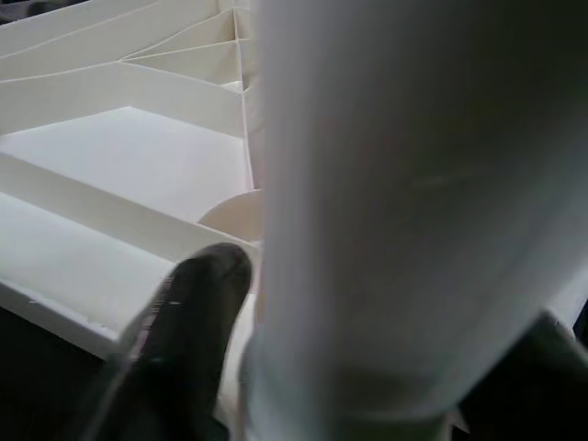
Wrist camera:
The depth of point 503,199 is 2.1 in.
The depth of point 9,191 is 5.9 in.
The depth of point 32,219 is 5.8 in.
The depth of point 567,65 is 1.6 in.
The depth of point 57,212 is 5.9 in.
The depth of point 355,35 is 1.7 in.
From the viewpoint of this photo, point 265,400 is 2.7 in away.
